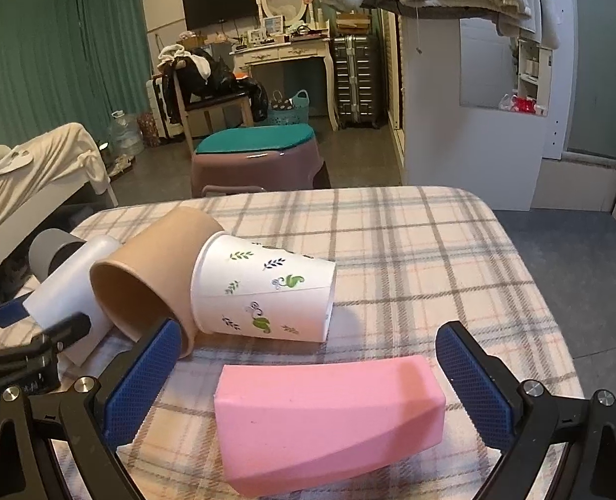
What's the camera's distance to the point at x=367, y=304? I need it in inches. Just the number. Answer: 8.8
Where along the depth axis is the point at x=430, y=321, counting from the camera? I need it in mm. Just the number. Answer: 203
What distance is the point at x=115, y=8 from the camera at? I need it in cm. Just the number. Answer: 205.0
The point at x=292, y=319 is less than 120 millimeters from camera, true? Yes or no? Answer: no
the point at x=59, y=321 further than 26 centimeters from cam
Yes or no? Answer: no
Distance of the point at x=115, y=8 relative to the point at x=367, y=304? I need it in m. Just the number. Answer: 3.901
